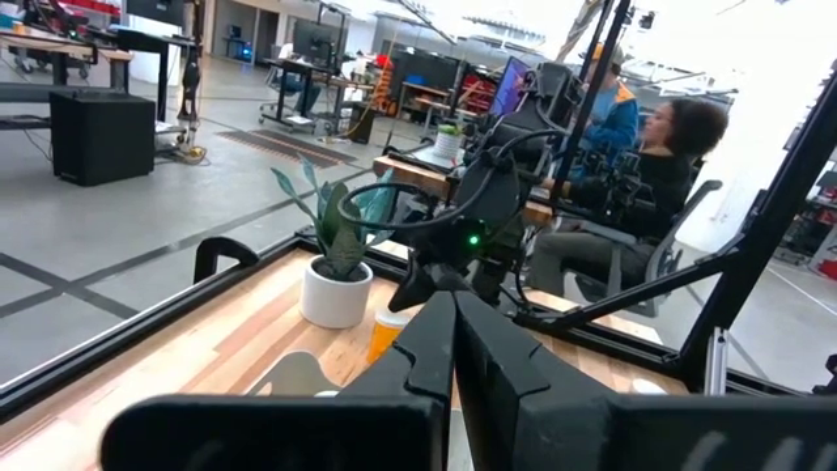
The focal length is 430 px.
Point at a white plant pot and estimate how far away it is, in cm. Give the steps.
Pixel: (335, 300)
Opposite edges: (302, 287), (366, 299)
Apparent size = √((366 - 302)² + (299 - 287)²) = 65 px
Real size ≈ 9.5 cm
Depth = focal length × real size / apparent size = 430 × 9.5 / 65 = 62.8 cm
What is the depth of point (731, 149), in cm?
425.4
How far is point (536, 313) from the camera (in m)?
0.768
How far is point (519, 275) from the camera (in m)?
0.769
